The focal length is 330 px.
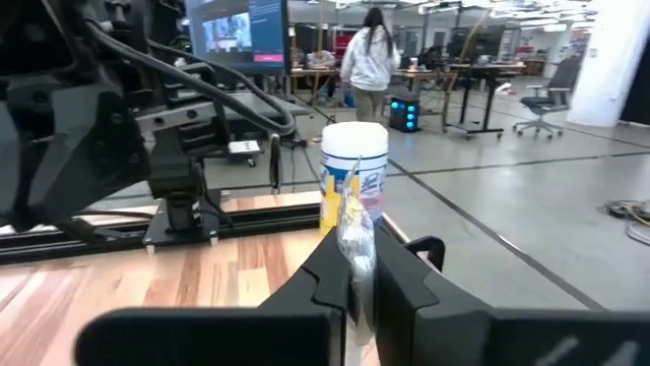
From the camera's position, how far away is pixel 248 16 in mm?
918

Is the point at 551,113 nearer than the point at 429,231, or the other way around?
the point at 429,231

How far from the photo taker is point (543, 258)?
2073mm

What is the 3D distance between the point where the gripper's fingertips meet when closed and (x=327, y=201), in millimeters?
434

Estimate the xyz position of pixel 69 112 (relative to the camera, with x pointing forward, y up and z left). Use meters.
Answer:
(0.164, 0.036, 0.128)

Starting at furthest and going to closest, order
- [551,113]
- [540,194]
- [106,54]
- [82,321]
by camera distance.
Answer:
[551,113], [540,194], [82,321], [106,54]

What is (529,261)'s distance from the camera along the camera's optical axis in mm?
2045

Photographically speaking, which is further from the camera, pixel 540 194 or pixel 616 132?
pixel 616 132

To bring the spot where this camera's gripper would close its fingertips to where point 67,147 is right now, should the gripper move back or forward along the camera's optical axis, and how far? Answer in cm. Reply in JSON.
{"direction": "forward", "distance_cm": 4.2}

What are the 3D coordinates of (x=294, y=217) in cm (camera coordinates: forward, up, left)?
(66.7, -6.5, 6.3)

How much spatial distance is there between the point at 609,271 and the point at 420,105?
3.966 meters

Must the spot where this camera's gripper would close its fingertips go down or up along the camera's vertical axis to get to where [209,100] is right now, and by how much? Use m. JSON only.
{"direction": "up", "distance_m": 0.074}

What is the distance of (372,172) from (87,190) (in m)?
0.399

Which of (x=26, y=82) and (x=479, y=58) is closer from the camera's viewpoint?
(x=26, y=82)

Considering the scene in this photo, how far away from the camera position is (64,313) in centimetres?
43.9

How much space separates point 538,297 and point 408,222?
96.3cm

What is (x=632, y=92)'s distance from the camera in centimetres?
468.7

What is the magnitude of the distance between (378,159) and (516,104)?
6.725 m

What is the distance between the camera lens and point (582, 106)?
489.8 cm

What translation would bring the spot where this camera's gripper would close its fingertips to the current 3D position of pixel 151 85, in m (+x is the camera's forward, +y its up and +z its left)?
(0.092, 0.079, 0.116)

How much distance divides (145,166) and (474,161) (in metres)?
4.060

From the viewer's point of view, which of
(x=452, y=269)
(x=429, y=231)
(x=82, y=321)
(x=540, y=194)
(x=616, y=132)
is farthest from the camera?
(x=616, y=132)

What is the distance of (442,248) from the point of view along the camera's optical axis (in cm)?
56.3

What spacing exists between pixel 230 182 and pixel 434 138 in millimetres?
2992

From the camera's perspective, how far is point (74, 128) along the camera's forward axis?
0.530 ft

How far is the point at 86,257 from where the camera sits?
1.822ft

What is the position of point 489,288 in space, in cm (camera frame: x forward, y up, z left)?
(181.6, -57.1, -90.4)
